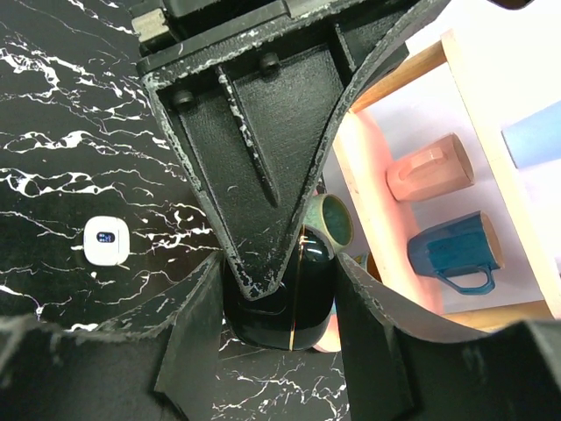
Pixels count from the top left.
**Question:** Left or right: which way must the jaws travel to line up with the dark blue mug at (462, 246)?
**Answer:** Right

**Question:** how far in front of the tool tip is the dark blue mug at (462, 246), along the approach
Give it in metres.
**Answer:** 0.178 metres

